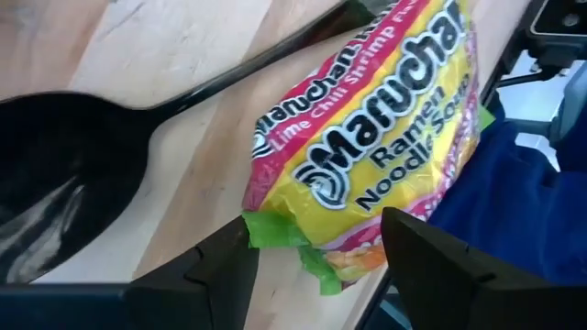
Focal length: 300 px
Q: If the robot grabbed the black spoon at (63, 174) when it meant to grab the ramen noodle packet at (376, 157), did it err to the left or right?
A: left
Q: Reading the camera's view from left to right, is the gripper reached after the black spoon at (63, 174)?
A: yes
